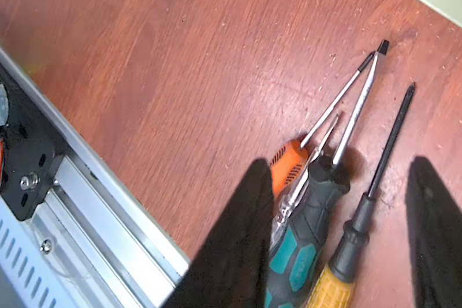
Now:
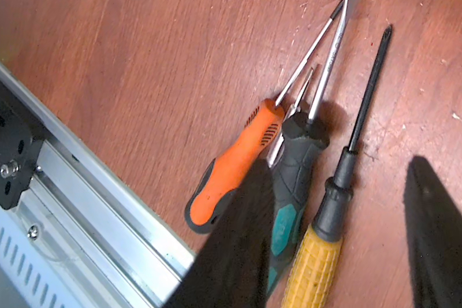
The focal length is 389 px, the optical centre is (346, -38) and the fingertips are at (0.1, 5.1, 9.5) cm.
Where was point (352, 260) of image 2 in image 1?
[363, 301]
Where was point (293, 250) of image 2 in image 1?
[309, 287]
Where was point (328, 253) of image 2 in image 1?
[343, 293]
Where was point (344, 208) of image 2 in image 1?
[360, 251]
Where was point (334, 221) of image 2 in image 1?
[349, 263]
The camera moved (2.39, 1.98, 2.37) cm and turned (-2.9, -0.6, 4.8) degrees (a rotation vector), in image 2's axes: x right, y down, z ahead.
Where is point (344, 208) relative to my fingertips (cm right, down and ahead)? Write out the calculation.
Same point in image 1: (360, 251)
Lens distortion: small
Corrected for the turn = (360, 251) rotated by (2.9, 0.6, -4.8) degrees = (386, 219)
Shift in x = 386 - 344 = 42 px
Pixels from centre = 386 - 346 = 40 px
Depth = (focal length * move right - pixels from centre * move ahead) / shift = (389 * 2.39 - 40 * 2.37) / 42 = (929.71 - 94.8) / 42 = 834.91 / 42 = 19.9 cm
Right of the camera: about -0.1 cm
Down from the camera: about 11.7 cm
From the fingertips = (right, down, depth) - fingertips = (-0.1, 11.7, 19.9) - (0.1, 5.1, 9.5) = (-0.2, 6.6, 10.4) cm
If I closed now, would that point be between the fingertips? no
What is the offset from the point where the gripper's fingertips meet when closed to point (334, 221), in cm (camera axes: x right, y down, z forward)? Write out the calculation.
Same point in image 1: (349, 263)
Lens distortion: small
Corrected for the turn = (349, 263) rotated by (2.9, 0.6, -4.8) degrees = (376, 231)
Shift in x = 376 - 334 = 42 px
Pixels from centre = 376 - 346 = 30 px
Depth = (focal length * move right - pixels from centre * move ahead) / shift = (389 * 2.39 - 30 * 2.37) / 42 = (929.71 - 71.1) / 42 = 858.61 / 42 = 20.4 cm
Right of the camera: about -0.6 cm
Down from the camera: about 12.6 cm
From the fingertips = (right, down, depth) - fingertips = (-0.6, 12.6, 20.4) - (0.1, 5.1, 9.5) = (-0.7, 7.5, 10.9) cm
If I closed now, would that point be between the fingertips? no
